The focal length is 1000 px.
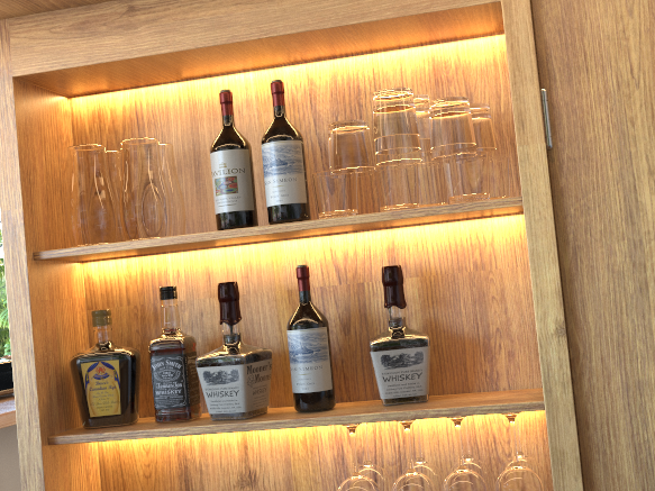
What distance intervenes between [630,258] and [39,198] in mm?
1213

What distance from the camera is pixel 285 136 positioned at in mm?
1986

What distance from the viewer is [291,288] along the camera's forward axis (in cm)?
217

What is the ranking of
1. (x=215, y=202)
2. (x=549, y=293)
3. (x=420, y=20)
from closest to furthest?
(x=549, y=293) → (x=420, y=20) → (x=215, y=202)

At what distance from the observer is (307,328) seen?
201 cm

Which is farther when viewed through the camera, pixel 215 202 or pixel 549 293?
pixel 215 202

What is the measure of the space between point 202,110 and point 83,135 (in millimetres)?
291

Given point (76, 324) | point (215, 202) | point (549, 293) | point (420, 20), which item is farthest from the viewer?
point (76, 324)

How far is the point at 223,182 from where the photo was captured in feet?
6.68

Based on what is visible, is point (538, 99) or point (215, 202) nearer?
point (538, 99)

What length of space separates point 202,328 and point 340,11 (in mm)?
762

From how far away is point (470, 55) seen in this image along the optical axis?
2091 millimetres

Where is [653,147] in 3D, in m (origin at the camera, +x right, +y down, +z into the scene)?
(0.59, -0.18, 1.80)

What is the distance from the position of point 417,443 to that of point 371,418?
20 centimetres

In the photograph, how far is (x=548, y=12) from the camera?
6.05 ft

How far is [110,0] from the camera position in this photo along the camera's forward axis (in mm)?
2019

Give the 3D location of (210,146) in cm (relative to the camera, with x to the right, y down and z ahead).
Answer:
(-24, -20, 207)

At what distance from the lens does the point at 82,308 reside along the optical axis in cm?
227

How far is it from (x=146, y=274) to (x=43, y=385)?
338 millimetres

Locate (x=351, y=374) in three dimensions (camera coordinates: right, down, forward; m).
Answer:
(0.05, 0.28, 2.13)

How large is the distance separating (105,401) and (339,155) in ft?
2.35

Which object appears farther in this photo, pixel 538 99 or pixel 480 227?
pixel 480 227

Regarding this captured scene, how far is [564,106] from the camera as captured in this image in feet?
6.02
